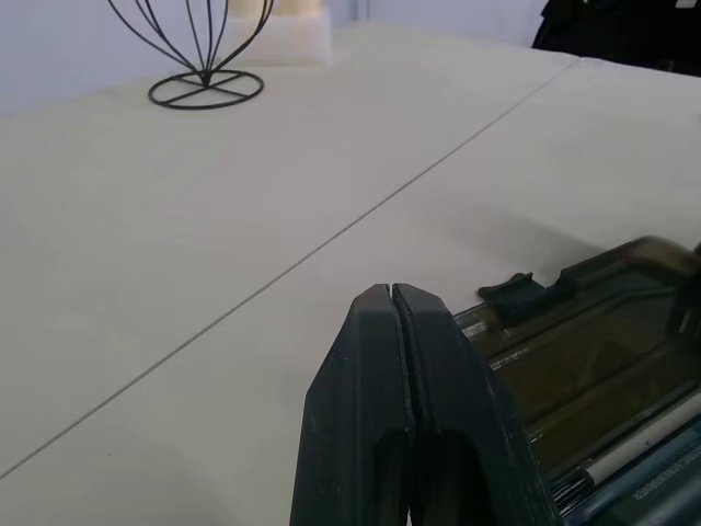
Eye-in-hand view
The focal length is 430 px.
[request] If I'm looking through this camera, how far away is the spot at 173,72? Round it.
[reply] Approx. 0.51 meters
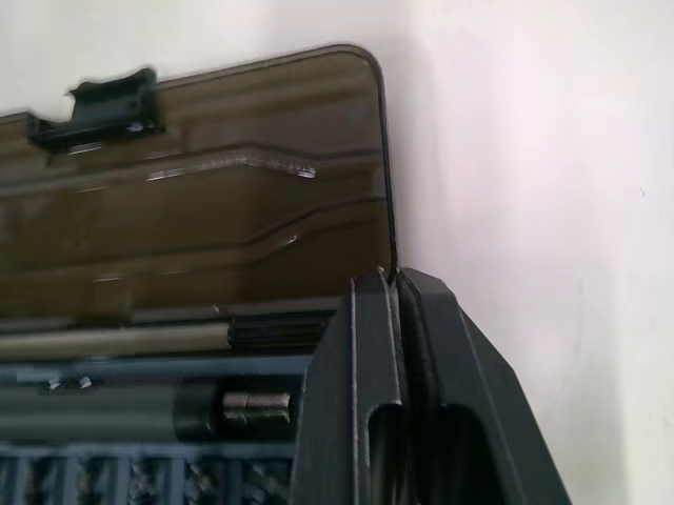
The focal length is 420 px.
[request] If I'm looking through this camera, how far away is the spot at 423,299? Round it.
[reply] Approx. 0.07 meters
